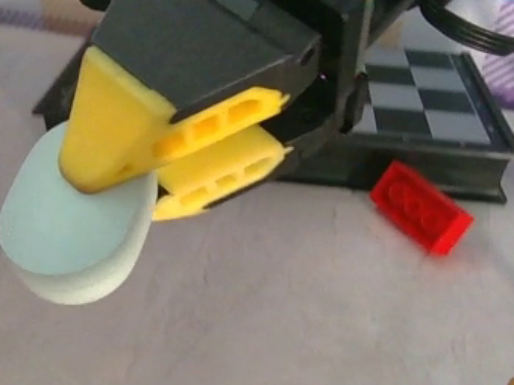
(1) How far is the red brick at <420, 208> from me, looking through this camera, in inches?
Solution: 15.6 inches from the camera.
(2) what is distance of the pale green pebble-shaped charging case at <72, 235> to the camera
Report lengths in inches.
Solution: The depth is 6.5 inches.
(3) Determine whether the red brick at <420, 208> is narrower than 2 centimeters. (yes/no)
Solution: no
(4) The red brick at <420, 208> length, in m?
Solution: Maybe 0.069 meters.
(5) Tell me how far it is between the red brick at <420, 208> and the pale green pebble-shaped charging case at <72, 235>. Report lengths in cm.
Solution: Roughly 29.6 centimeters.
